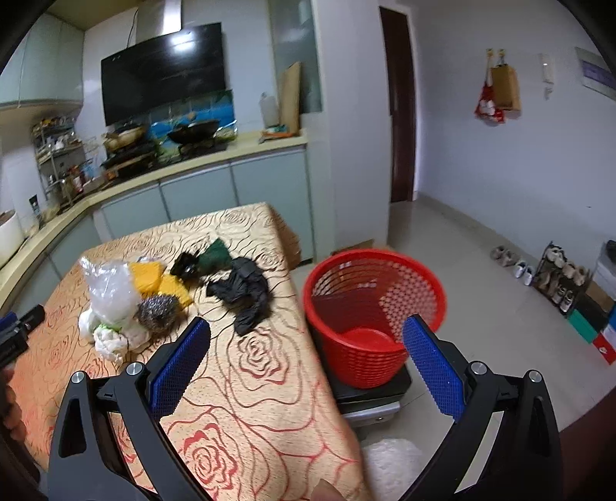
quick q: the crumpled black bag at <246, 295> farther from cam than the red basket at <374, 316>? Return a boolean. False
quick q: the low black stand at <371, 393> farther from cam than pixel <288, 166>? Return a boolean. False
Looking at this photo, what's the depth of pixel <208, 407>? Roughly 18.7 cm.
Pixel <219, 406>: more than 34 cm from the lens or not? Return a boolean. False
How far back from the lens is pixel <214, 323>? Roughly 28.7 cm.
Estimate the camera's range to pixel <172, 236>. Roughly 52.0 cm.
